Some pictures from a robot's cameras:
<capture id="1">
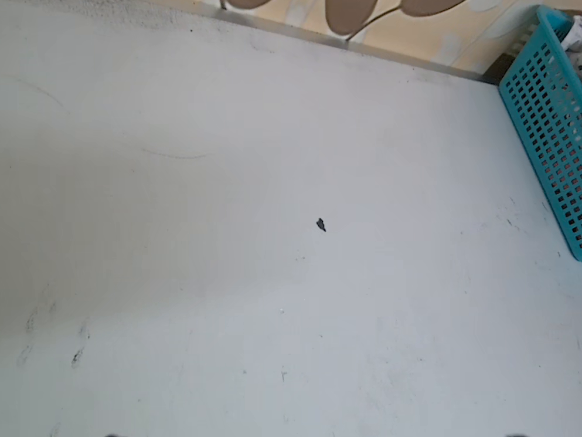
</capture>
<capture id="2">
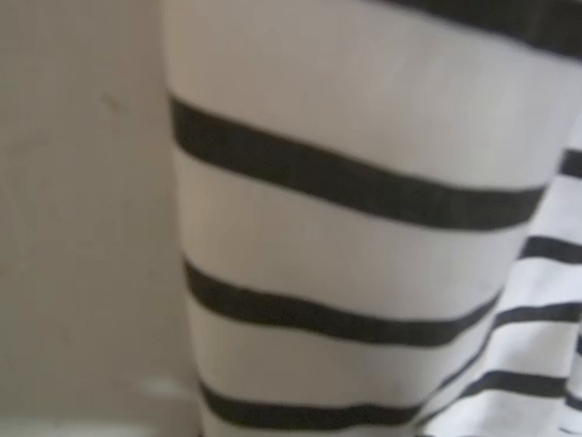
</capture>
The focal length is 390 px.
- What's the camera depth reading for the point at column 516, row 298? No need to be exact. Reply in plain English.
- I'd estimate 4 inches.
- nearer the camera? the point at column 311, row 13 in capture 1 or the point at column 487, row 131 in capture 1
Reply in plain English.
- The point at column 311, row 13 in capture 1, it seems.
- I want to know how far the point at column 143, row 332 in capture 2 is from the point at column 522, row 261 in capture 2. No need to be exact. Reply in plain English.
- I get 3 inches.
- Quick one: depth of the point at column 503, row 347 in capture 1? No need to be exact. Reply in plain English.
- About 15 inches from the camera.
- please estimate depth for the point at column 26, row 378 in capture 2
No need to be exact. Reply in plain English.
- Roughly 3 inches.
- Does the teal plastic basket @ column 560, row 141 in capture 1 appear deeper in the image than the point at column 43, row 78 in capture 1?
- Yes
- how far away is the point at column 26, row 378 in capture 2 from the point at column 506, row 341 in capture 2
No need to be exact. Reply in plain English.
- Best guess: 4 inches.
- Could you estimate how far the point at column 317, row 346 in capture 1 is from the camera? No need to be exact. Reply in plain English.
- I'd estimate 11 inches.
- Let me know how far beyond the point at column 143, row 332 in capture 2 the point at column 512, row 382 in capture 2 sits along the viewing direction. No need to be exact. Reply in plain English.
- Depth difference is 1 inch.
